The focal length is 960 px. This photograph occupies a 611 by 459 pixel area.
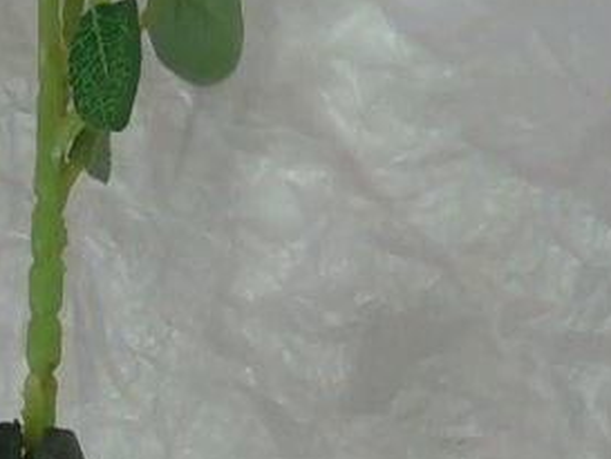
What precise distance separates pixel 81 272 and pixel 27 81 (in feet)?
0.16

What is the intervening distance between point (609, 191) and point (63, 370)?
131 millimetres

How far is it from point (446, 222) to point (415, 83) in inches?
1.28

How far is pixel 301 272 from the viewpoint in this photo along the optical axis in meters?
0.23

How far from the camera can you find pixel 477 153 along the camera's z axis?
0.774ft

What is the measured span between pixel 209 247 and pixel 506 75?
0.08 m

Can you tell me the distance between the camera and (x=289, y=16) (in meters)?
0.23

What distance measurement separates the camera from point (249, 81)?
23.3 cm

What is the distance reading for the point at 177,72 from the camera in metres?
0.23

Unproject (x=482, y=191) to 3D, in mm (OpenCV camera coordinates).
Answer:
(38, -8, 236)

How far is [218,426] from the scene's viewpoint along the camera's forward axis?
231 millimetres

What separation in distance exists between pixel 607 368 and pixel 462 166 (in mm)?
56

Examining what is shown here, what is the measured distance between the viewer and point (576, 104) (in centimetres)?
23.7

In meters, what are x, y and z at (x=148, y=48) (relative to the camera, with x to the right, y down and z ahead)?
(-0.037, -0.043, 0.230)

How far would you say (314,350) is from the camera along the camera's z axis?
0.23 meters

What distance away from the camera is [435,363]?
23.4 cm

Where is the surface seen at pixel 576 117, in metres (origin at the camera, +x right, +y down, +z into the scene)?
(0.058, -0.024, 0.237)

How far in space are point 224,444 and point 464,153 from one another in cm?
8.7
